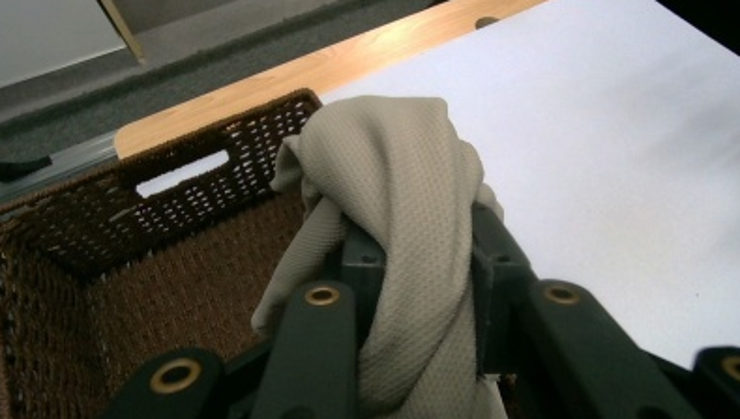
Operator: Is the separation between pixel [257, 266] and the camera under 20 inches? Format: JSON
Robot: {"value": true}
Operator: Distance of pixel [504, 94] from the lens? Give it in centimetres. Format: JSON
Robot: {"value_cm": 52}
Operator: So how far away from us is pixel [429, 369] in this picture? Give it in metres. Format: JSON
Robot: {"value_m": 0.08}
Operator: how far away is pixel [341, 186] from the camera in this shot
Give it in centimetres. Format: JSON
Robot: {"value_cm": 9}
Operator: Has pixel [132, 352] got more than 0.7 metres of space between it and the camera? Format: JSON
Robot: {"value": false}
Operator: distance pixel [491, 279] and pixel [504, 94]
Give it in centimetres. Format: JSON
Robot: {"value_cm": 50}
